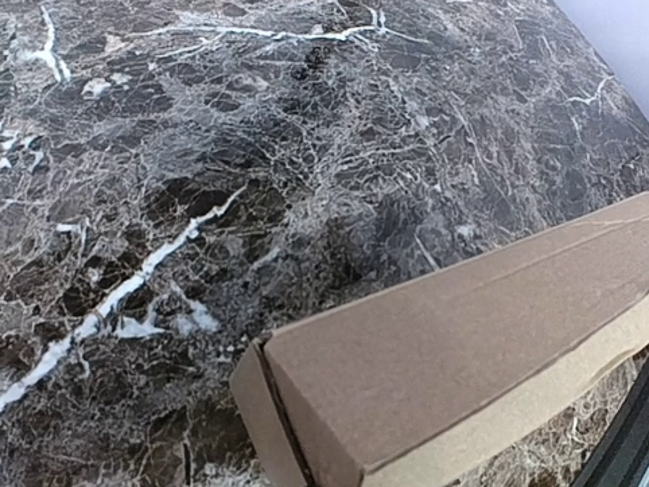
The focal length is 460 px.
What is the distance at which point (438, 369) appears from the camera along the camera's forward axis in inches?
3.79

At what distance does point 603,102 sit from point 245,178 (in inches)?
17.50

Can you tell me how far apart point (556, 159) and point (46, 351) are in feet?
1.236

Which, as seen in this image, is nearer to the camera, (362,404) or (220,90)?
(362,404)

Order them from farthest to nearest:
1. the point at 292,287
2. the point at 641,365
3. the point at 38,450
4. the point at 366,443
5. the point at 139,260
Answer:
the point at 641,365, the point at 292,287, the point at 139,260, the point at 38,450, the point at 366,443

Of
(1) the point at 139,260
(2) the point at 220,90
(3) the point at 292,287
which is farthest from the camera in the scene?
(2) the point at 220,90

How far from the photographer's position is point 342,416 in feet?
0.285

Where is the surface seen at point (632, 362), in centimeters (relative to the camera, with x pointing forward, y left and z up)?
(29.1, -23.5, -8.9)

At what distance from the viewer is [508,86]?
1.198ft

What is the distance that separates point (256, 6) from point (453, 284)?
0.251 metres

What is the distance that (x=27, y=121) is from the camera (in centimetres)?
19.2

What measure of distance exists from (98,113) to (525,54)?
15.54 inches

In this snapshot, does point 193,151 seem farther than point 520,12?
No

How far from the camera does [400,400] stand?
8.9 cm

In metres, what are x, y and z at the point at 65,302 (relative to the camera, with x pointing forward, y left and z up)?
(0.169, 0.107, -0.023)

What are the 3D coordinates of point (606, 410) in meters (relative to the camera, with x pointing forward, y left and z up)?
(0.260, -0.193, -0.112)

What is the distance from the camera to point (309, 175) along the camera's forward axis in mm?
242

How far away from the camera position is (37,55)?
0.682 ft

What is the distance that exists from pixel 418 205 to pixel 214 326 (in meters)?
0.136

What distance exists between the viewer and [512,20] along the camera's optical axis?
1.430 feet

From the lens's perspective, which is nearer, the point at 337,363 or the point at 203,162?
the point at 337,363

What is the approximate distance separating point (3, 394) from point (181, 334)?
0.080 m

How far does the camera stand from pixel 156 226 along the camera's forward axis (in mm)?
199
